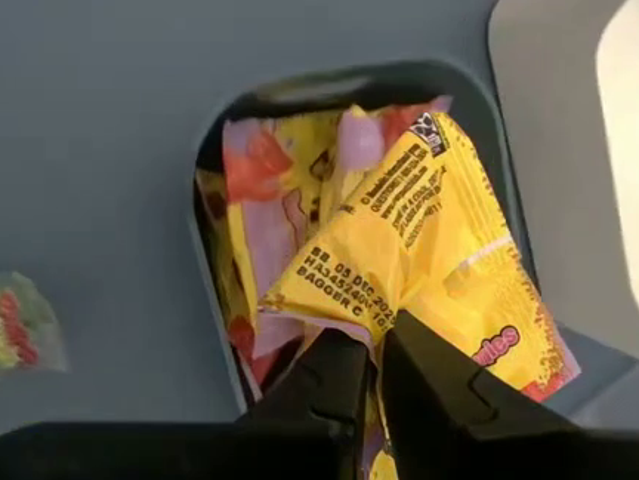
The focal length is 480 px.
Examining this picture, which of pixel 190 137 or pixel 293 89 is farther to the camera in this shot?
pixel 190 137

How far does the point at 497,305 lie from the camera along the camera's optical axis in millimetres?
115

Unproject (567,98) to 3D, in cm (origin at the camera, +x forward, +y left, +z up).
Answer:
(19.3, -10.1, 5.8)

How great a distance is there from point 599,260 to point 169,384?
18.8 cm

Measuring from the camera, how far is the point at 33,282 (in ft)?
0.52

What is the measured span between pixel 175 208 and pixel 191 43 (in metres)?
0.06

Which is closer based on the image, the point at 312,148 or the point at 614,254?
the point at 312,148

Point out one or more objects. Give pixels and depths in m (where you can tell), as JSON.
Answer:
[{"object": "yellow packet", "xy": [425, 252], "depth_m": 0.107}, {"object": "teal container", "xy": [212, 148]}]

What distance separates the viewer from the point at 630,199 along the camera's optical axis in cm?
27.6

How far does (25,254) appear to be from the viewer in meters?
0.16

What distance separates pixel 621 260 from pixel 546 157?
0.180 ft

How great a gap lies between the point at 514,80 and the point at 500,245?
0.434ft

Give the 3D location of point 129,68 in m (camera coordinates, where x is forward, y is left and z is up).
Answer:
(0.163, 0.064, 0.058)

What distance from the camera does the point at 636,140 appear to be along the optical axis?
0.27m

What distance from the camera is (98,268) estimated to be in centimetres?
16.6

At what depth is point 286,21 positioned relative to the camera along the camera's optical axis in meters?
0.18

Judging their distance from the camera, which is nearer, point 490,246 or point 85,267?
point 490,246

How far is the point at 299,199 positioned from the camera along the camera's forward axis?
0.479 ft
